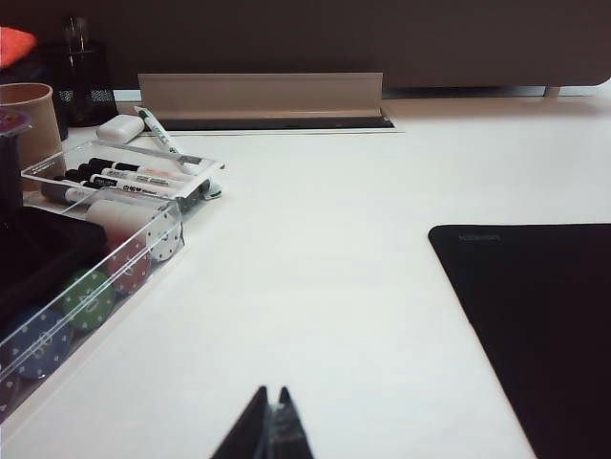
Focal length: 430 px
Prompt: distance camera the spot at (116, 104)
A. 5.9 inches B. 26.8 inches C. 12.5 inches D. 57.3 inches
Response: B

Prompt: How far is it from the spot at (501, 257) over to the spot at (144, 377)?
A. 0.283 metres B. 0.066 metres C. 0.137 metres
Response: A

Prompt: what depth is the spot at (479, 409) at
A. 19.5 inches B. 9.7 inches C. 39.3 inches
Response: B

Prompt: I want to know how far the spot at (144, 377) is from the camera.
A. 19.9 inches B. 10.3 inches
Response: B

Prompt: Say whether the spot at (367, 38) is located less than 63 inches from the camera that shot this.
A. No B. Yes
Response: B

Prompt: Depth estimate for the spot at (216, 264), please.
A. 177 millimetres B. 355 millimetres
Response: B

